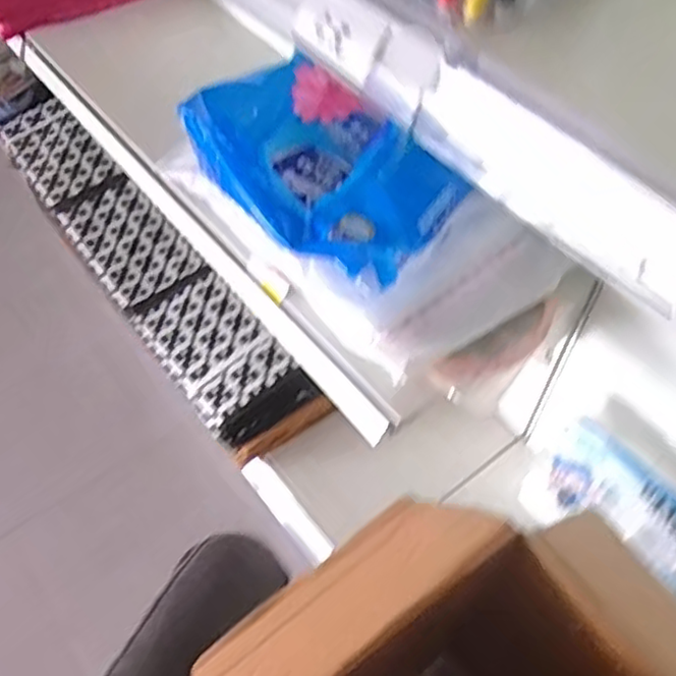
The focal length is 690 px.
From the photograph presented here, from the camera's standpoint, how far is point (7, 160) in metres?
1.500

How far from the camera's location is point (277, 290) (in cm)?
78.5

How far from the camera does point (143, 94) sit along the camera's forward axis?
126.0cm

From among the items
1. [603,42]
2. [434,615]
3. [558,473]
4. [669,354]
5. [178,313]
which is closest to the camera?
[603,42]

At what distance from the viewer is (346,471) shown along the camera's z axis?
1.073m

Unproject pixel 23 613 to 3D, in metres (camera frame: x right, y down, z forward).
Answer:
(-0.525, 0.460, 1.151)

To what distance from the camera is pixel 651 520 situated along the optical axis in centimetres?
86.3

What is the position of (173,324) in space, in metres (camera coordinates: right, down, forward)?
(-0.268, -0.022, 1.123)

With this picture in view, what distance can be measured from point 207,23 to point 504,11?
1.006m

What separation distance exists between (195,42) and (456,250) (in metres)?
0.791

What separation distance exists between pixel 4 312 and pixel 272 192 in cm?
98.9

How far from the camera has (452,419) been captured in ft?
3.431

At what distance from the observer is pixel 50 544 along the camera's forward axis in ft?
3.831

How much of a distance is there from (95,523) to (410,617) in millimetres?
946

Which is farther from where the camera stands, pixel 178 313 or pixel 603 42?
pixel 178 313

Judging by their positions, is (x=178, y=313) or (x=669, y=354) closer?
(x=669, y=354)

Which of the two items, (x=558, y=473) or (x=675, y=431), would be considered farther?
(x=558, y=473)

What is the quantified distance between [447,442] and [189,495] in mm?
519

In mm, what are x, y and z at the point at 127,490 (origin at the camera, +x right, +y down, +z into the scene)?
(-375, 271, 1228)

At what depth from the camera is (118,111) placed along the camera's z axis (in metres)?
1.257

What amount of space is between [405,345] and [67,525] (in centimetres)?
77.0

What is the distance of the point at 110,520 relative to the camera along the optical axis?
121.4 centimetres

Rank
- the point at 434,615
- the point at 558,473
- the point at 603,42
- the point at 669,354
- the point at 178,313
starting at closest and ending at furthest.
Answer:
the point at 603,42 < the point at 434,615 < the point at 669,354 < the point at 558,473 < the point at 178,313
